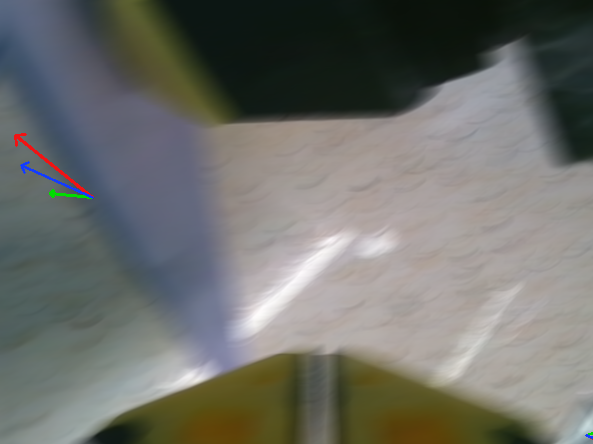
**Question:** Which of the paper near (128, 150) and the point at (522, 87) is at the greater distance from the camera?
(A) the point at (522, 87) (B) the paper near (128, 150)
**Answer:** (A) the point at (522, 87)

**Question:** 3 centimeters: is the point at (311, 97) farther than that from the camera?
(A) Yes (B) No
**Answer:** (A) Yes

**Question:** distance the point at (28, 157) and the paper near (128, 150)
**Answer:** 2.1 centimeters

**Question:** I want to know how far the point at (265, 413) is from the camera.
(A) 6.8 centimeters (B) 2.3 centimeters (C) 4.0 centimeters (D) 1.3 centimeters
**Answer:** (A) 6.8 centimeters

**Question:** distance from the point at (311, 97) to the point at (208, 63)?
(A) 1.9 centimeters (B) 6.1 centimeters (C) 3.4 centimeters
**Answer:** (A) 1.9 centimeters

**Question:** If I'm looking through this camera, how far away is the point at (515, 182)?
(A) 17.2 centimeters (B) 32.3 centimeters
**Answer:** (A) 17.2 centimeters

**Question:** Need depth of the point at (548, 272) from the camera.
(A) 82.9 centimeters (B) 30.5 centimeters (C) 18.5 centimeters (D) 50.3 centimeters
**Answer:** (C) 18.5 centimeters

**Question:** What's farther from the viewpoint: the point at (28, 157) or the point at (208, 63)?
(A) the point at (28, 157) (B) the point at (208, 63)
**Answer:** (A) the point at (28, 157)

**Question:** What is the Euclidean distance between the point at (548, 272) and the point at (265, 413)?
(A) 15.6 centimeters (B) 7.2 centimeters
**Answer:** (A) 15.6 centimeters

